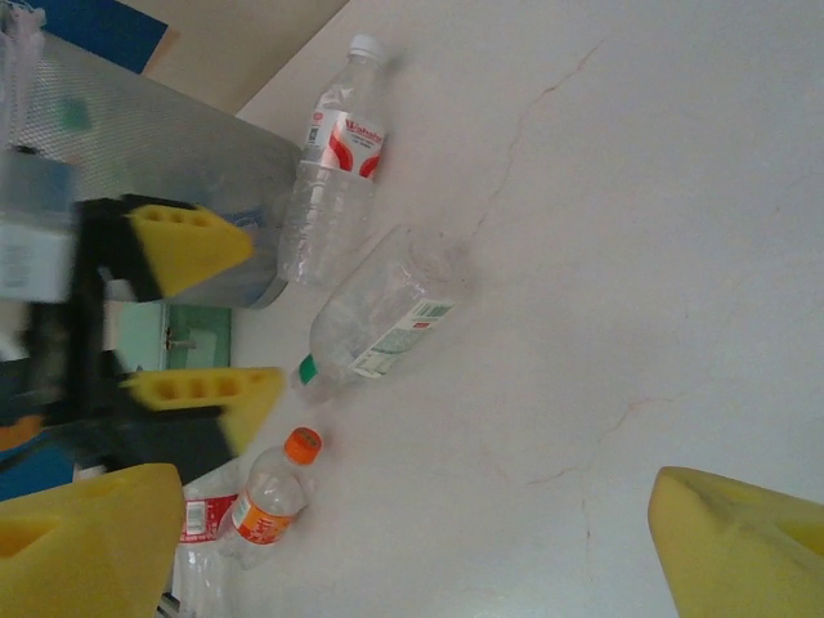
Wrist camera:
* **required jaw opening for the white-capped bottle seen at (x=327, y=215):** 0.064 m.
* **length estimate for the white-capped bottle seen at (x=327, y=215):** 0.221 m.
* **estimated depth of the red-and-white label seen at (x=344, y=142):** 0.432 m.
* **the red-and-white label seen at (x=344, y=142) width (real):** 0.065 m.
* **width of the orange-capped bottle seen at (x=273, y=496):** 0.054 m.
